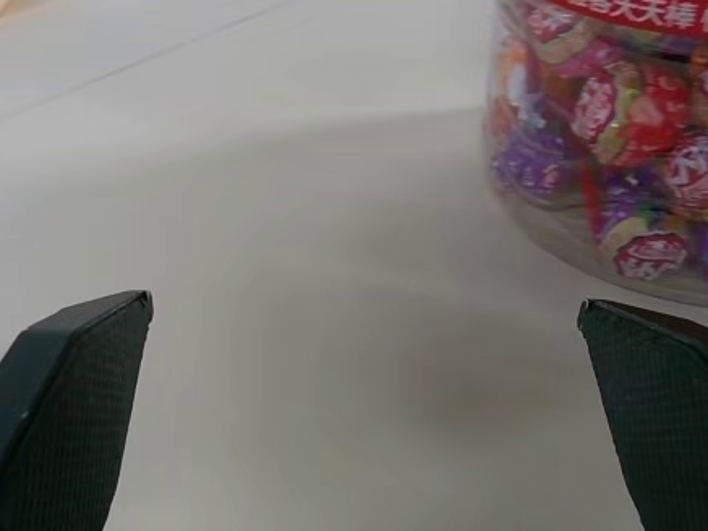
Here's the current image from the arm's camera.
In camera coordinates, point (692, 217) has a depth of 15.0 cm.
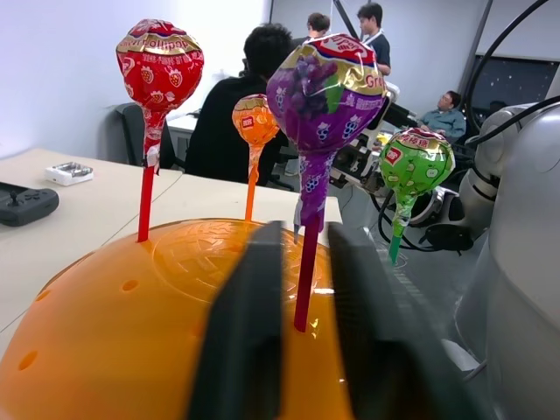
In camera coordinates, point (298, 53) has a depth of 10.4 cm.
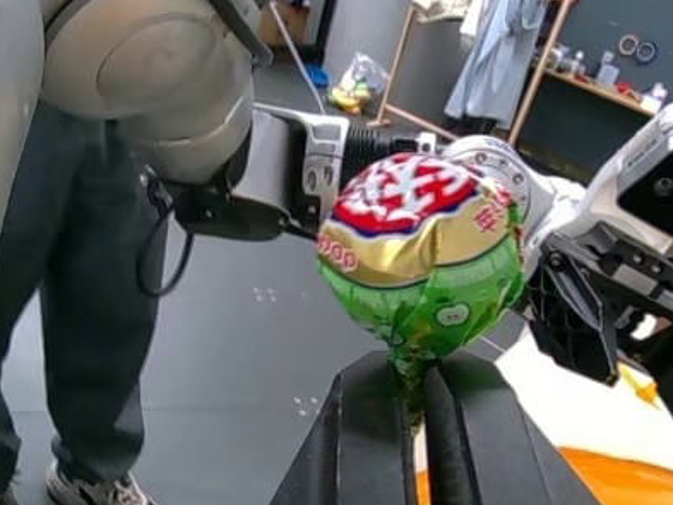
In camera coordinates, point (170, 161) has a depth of 33.1 cm.
